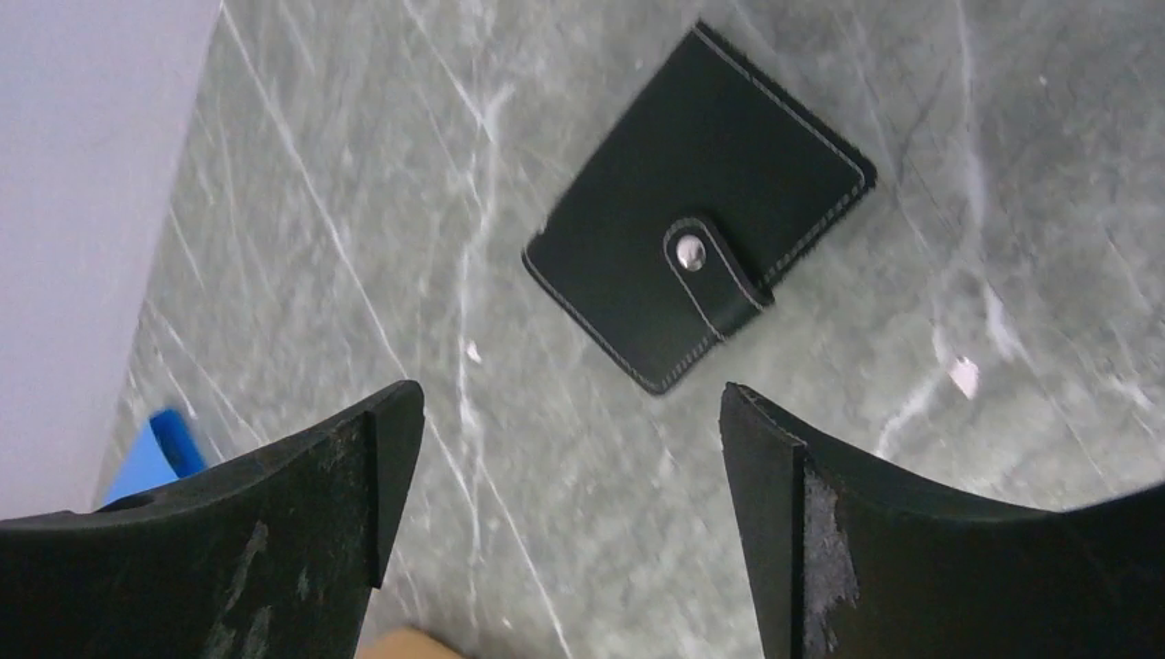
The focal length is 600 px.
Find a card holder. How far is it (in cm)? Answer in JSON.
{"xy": [717, 181], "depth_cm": 18.6}
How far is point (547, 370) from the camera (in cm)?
25.7
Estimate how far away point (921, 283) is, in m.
0.17
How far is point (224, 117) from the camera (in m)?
0.35
